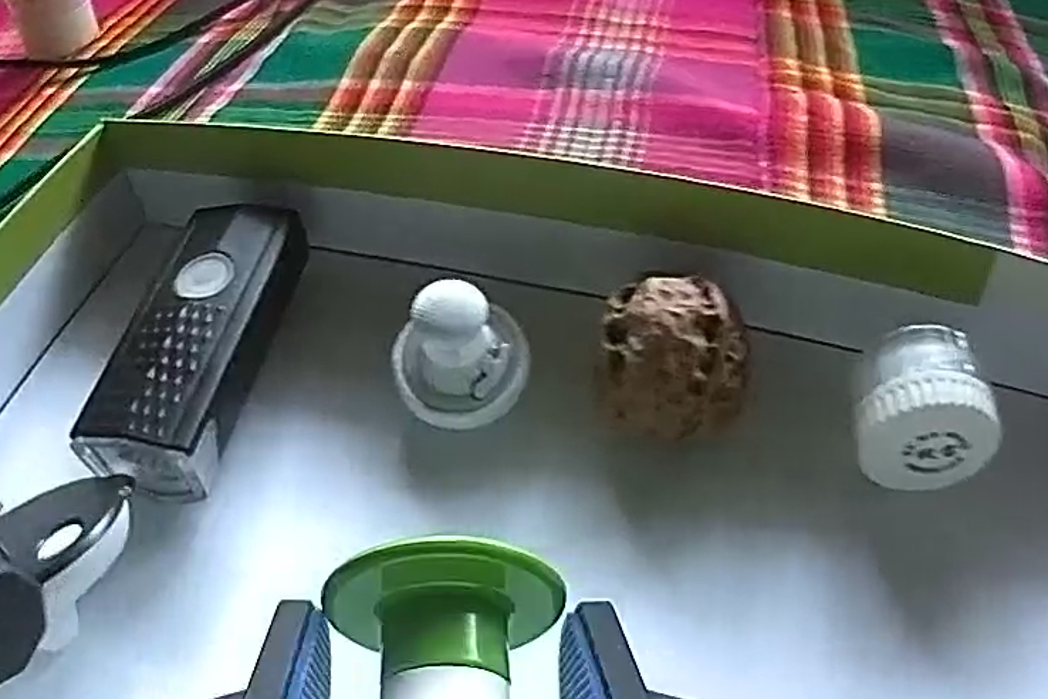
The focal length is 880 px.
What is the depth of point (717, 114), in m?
0.220
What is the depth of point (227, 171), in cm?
19.6
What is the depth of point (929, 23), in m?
0.255
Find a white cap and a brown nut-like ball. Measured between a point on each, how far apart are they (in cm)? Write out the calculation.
White cap: at (926, 432), depth: about 13.1 cm
Brown nut-like ball: at (673, 343), depth: about 14.1 cm
Offset in the image plane: about 4.6 cm
Depth offset = 14.1 - 13.1 = 1.0 cm
Total distance = sqrt(offset in the image plane^2 + depth offset^2) = sqrt(4.6^2 + 1.0^2) = 4.7 cm
